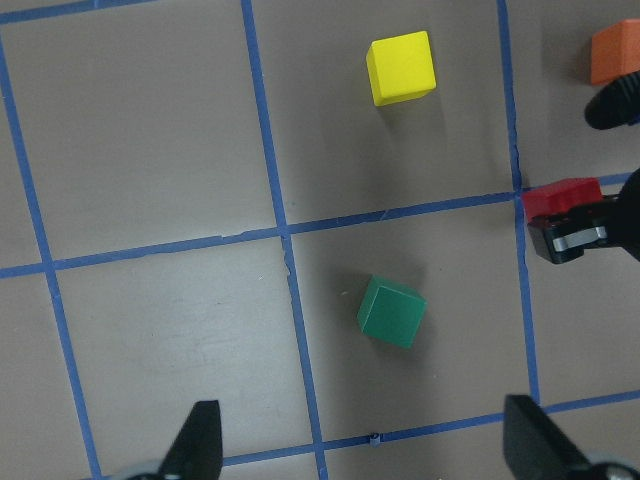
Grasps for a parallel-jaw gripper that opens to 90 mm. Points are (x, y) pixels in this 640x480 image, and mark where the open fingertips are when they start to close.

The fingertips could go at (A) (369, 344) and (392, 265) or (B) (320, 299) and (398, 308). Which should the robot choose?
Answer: A

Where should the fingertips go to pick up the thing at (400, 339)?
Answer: [[350, 293], [425, 323]]

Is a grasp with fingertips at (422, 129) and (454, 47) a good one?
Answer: No

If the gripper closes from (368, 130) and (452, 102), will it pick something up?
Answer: No

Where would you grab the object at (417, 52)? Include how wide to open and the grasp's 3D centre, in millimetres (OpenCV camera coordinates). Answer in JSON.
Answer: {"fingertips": [[359, 80], [435, 65]], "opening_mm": 73, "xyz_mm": [69, -157, 436]}

